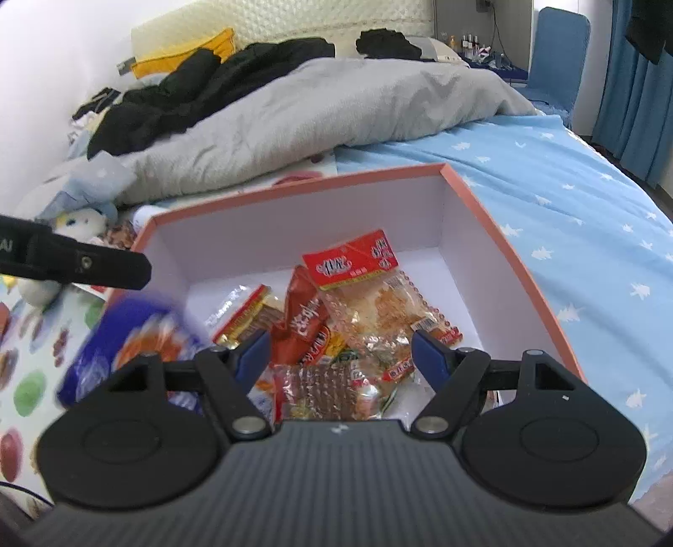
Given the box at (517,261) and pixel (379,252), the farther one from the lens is pixel (379,252).
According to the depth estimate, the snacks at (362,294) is 318 millimeters from the camera.
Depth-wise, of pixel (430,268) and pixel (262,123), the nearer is pixel (430,268).
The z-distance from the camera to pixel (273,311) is 337 millimeters.
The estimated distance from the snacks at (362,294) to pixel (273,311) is 100 millimeters.
